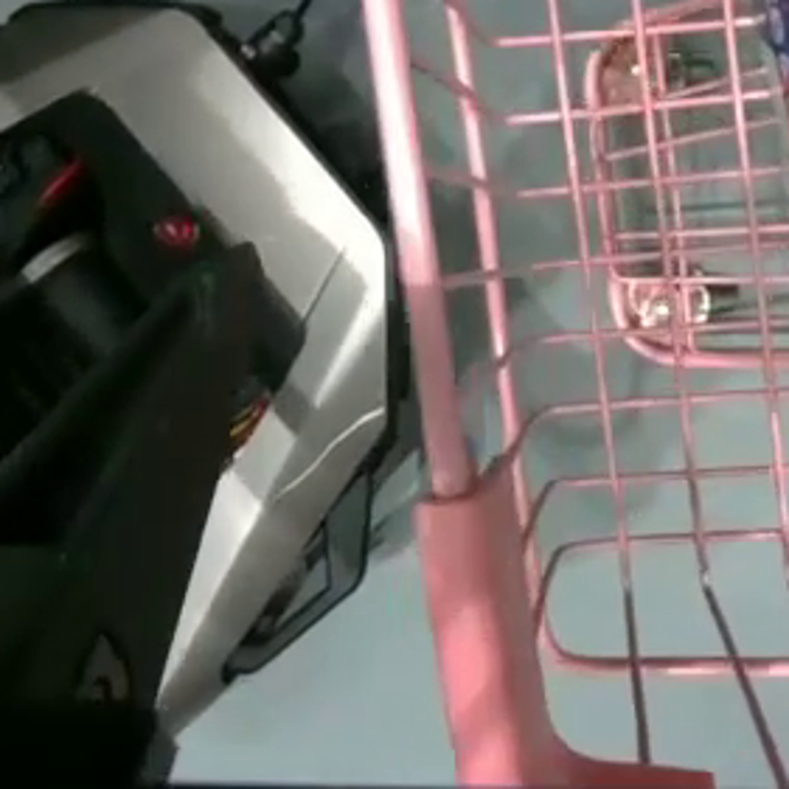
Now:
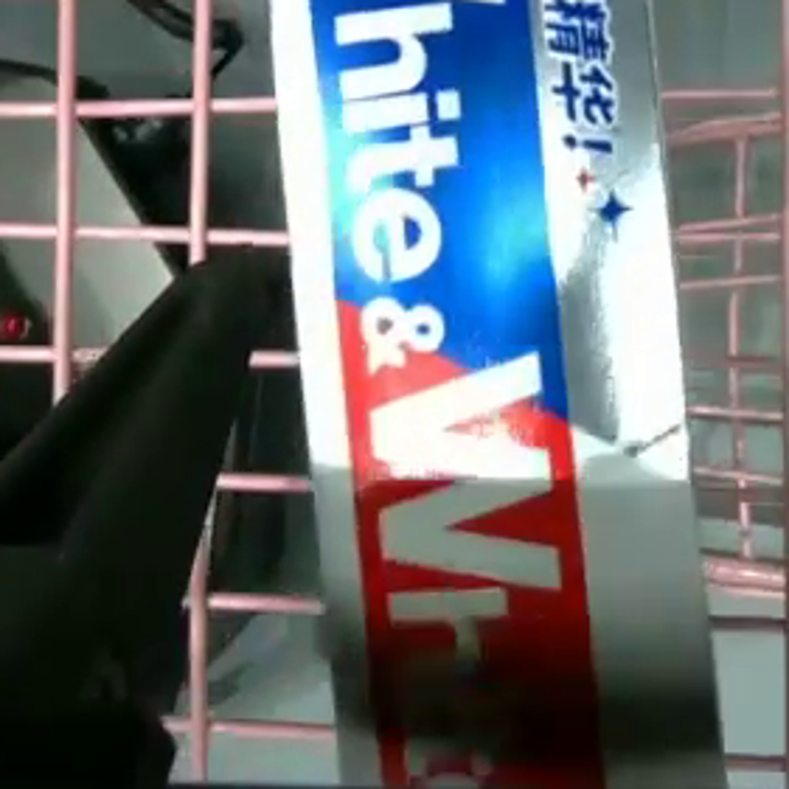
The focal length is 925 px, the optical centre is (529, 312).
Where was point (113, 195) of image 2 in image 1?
[255, 102]
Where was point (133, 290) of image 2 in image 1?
[285, 186]
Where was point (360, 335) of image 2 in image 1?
out of view
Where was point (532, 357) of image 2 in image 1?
out of view
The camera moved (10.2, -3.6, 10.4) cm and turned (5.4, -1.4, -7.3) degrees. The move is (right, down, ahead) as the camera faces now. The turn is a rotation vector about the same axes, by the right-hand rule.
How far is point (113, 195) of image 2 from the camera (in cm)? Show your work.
Same point in image 1: (255, 102)
Lens distortion: small
Corrected for the turn = (255, 102) rotated by (-5.4, 1.4, 7.3) degrees = (307, 162)
Parallax in x = 307 - 113 = 194 px
Pixels from centre = 307 - 529 = -222 px
Depth = (focal length * move right - pixels from centre * move ahead) / parallax = (925 * 10.2 - (-222) * 10.4) / 194 = (9435 - (-2308.8)) / 194 = 11743.8 / 194 = 60.5 cm
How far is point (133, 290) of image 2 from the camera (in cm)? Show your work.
Same point in image 1: (285, 186)
Lens distortion: small
Corrected for the turn = (285, 186) rotated by (-5.4, 1.4, 7.3) degrees = (323, 246)
Parallax in x = 323 - 133 = 190 px
Pixels from centre = 323 - 529 = -206 px
Depth = (focal length * move right - pixels from centre * move ahead) / parallax = (925 * 10.2 - (-206) * 10.4) / 190 = (9435 - (-2142.4)) / 190 = 11577.4 / 190 = 60.9 cm
